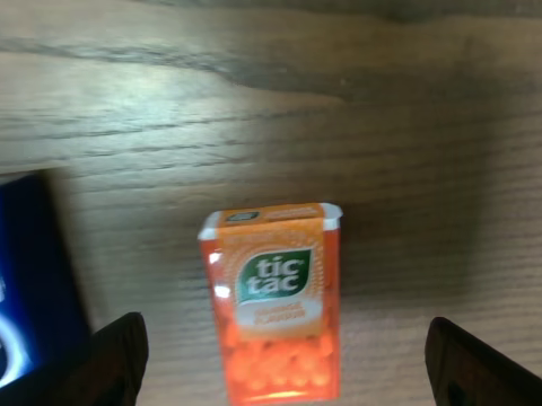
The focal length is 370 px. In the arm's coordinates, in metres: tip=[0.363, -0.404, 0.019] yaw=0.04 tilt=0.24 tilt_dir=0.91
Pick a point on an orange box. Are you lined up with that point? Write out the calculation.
Orange box: pixel (272, 298)
Spot straight below the gripper: (277, 323)
Offset right in the image: about -0.002 m
Offset up in the image: about 0.008 m
Image right, in the arm's axes = (cos(yaw), sin(yaw)) = (cos(0.04), sin(0.04)) = (0.999, 0.040)
Image up, in the arm's axes = (-sin(yaw), cos(yaw)) = (-0.040, 0.999)
Move = offset right * image right + offset up * image up = -0.002 * (0.999, 0.040) + 0.008 * (-0.040, 0.999) = (-0.002, 0.008) m
Target = tip + move = (0.363, -0.404) + (-0.002, 0.008) = (0.361, -0.396) m
Length of the move = sqrt((-0.002)^2 + 0.008^2) = 0.008 m
Lined up (within 0.02 m)? 0.008 < 0.02, so yes
